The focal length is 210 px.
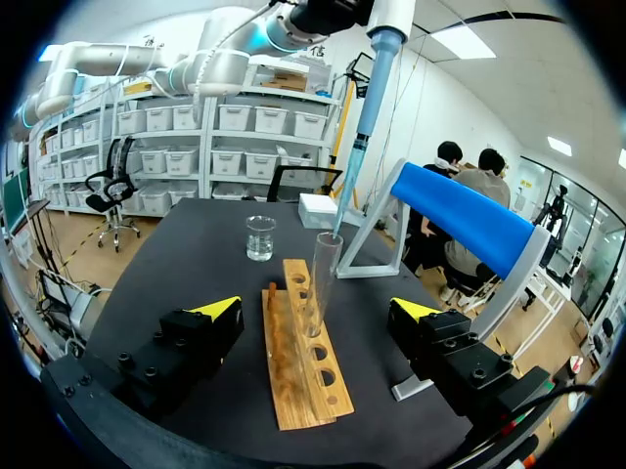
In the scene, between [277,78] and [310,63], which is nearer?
[277,78]

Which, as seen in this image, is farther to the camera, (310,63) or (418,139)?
(418,139)

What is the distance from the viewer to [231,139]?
191.6 cm

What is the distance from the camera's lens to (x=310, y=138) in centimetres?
176.8

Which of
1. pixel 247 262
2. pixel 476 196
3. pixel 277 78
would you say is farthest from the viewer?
pixel 277 78

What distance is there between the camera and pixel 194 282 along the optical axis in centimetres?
33.4

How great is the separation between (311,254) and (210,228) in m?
0.285

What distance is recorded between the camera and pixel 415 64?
1.764 m

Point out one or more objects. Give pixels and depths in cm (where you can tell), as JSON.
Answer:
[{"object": "rack", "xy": [303, 356], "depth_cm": 18.3}, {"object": "tube", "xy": [322, 278], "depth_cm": 16.8}, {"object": "pipette", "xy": [367, 108]}]

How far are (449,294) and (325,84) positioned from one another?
2525 mm

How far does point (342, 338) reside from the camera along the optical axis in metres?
0.298

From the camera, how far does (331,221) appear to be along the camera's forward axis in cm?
63.1

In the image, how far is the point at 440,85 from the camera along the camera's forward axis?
2.138m

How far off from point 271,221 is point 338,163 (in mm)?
2142

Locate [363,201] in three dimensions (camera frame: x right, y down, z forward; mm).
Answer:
(622, -364, 2735)

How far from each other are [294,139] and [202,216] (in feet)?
4.573

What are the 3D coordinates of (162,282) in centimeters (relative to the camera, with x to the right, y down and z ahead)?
(-29.6, 10.4, 30.5)

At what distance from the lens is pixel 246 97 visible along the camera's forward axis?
1.785 meters
